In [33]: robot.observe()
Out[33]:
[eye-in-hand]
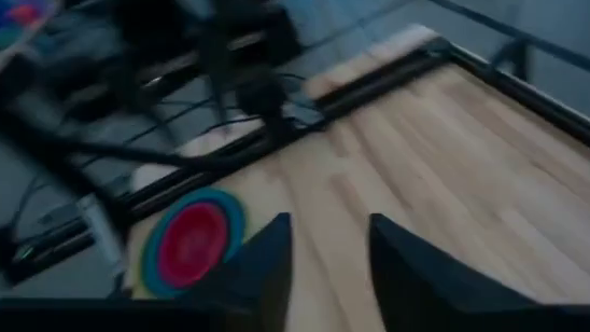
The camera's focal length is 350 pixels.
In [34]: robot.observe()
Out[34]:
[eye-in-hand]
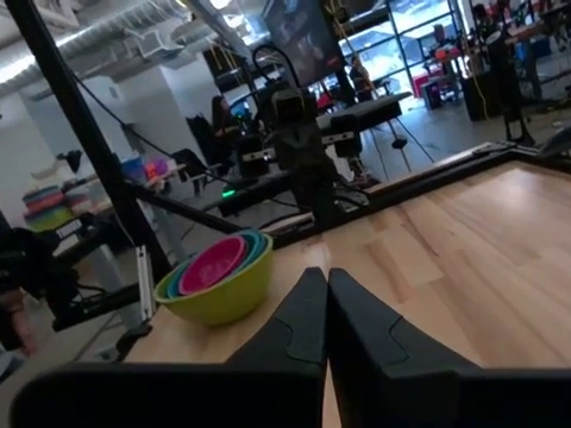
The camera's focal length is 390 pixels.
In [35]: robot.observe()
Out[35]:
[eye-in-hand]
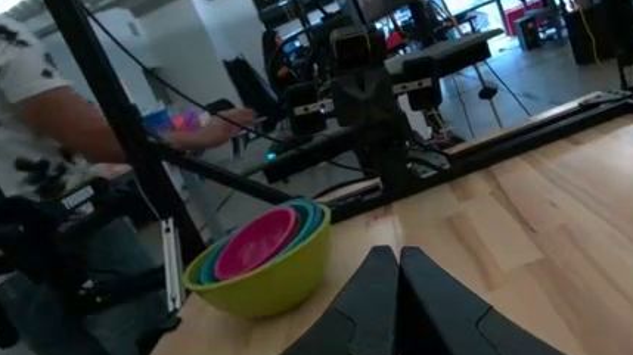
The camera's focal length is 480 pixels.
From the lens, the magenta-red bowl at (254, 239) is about 60 cm away.
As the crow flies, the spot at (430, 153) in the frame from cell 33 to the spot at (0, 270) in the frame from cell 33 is 84 cm.
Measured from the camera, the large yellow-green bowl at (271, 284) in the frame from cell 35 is 51 cm away.
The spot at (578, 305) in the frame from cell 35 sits 36 cm from the camera.
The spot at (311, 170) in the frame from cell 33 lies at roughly 62 cm from the camera.
